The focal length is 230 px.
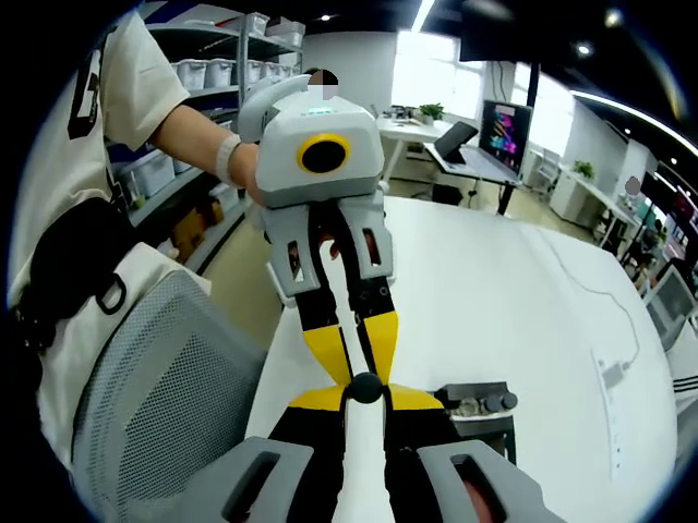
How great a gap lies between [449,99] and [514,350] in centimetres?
445.3

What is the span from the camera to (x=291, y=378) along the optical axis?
248mm

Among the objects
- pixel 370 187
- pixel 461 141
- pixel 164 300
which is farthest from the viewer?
pixel 461 141

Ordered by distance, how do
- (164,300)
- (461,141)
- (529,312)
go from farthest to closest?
(461,141) > (529,312) > (164,300)

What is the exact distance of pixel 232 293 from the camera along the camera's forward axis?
49.73 inches

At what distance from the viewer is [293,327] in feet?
0.983

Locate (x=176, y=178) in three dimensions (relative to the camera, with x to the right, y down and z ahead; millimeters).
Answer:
(-1039, -555, 910)

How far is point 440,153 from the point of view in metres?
0.665

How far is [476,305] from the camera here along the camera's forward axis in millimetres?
341

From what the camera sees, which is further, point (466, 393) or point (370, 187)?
point (466, 393)

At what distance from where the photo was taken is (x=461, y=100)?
9.641 ft

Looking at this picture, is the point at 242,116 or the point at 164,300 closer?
the point at 242,116

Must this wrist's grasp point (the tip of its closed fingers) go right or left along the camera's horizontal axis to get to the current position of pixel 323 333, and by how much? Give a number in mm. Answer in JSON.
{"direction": "left", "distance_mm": 24}

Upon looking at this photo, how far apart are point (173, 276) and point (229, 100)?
2.201 meters

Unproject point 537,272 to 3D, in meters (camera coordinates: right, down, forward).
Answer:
(0.401, -0.007, 0.413)

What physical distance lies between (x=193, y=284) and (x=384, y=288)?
199mm

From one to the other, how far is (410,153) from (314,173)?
4.003 m

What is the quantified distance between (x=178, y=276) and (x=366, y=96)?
14.480ft

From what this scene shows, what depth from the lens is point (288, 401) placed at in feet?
0.746

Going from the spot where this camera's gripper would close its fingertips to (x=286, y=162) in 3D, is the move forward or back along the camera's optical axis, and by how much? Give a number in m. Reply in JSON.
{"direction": "back", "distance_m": 0.022}

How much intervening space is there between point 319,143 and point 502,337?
34.9 centimetres

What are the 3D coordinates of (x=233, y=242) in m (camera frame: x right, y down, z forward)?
(-0.994, -0.266, 1.619)

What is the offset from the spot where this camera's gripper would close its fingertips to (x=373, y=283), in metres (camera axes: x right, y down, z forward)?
(0.004, -0.057, 0.012)

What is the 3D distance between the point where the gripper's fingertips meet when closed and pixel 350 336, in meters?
0.172

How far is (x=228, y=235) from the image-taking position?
1.666m

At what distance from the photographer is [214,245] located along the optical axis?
1407mm

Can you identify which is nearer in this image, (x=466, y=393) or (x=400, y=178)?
(x=466, y=393)
